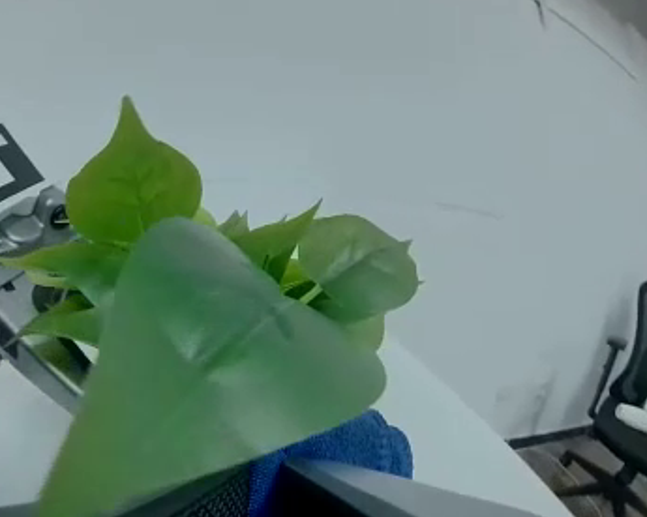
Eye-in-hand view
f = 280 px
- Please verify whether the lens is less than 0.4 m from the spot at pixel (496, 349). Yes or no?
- No
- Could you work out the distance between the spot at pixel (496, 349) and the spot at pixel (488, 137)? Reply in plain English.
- The distance is about 0.791 m.
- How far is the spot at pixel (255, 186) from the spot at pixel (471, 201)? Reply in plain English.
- ~0.712 m
